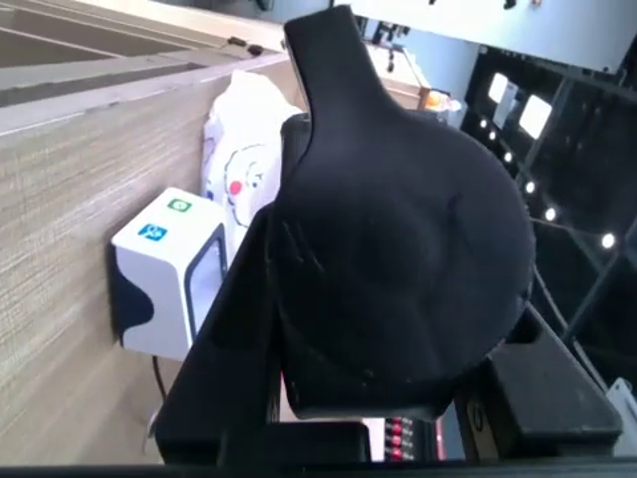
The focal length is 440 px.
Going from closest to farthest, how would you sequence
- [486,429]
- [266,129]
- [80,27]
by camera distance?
1. [486,429]
2. [266,129]
3. [80,27]

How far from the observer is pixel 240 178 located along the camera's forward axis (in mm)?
422

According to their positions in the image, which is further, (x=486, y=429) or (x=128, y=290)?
(x=128, y=290)

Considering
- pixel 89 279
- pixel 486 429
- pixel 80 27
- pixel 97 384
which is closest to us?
pixel 486 429

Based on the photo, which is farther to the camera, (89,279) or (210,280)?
(210,280)

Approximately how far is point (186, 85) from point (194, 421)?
354 millimetres

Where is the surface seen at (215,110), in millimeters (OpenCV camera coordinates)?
(-103, -129, 432)

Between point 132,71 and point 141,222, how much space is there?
0.213 meters

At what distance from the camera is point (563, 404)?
0.229 ft

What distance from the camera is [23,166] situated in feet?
0.678

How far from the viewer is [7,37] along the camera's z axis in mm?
596

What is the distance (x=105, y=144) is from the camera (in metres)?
0.271

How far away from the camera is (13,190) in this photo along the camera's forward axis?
204 mm

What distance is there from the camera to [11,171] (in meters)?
0.200

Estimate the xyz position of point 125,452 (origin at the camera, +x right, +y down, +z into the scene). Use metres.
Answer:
(-0.201, 0.222, 0.447)

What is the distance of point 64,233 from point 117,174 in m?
0.060

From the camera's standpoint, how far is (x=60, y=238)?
24.9 centimetres

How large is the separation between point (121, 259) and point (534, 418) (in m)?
0.291

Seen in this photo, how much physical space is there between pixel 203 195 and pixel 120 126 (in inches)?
6.90

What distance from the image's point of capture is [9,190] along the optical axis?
202 millimetres

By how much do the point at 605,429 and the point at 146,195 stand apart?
0.340m

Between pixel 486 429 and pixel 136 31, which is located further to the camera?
pixel 136 31

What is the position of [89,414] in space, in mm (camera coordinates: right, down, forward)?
(-182, 140, 342)
